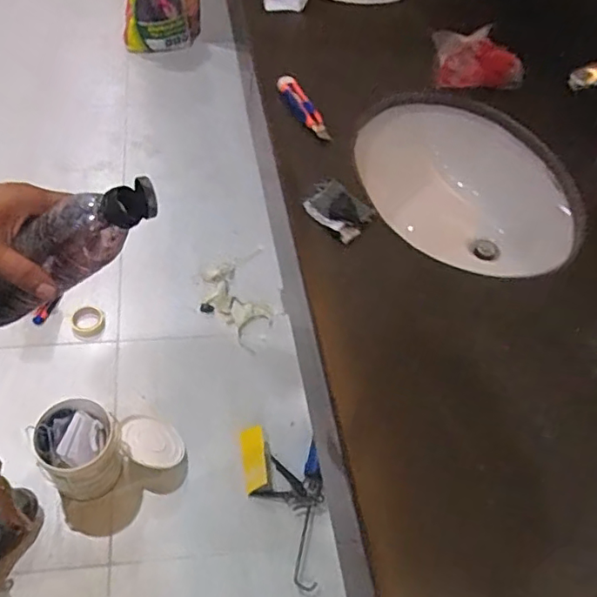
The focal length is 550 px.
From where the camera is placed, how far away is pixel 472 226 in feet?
3.657

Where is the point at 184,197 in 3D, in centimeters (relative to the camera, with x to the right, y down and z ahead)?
(-44.0, -38.6, 209.4)

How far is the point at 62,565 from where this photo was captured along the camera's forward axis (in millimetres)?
1215

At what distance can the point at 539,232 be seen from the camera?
104.4 cm

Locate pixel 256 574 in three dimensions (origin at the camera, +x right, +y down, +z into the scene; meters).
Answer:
(-0.100, 0.636, 1.262)

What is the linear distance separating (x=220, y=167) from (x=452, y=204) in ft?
4.095

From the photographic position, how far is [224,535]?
1311 mm

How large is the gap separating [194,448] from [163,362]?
0.941 ft

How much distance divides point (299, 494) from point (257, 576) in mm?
213

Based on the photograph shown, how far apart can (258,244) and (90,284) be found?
1.971 ft

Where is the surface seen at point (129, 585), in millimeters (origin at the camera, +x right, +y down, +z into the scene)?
(-388, 656, 1221)

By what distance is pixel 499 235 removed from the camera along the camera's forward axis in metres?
1.092

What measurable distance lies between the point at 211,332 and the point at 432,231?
30.78 inches

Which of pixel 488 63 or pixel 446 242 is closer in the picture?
pixel 488 63

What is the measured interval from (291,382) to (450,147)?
779 millimetres

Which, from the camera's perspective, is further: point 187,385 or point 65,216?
point 187,385

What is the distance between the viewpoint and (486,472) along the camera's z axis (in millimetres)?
913

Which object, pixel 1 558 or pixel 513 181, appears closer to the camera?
pixel 513 181

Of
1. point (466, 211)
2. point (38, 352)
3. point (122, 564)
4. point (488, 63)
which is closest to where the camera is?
point (488, 63)

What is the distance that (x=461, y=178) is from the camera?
1.096m

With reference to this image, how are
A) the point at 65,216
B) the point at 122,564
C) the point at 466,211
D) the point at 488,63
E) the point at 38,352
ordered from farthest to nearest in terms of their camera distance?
the point at 38,352
the point at 122,564
the point at 466,211
the point at 488,63
the point at 65,216

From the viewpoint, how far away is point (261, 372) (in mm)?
1598

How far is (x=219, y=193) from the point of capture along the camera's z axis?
2103mm
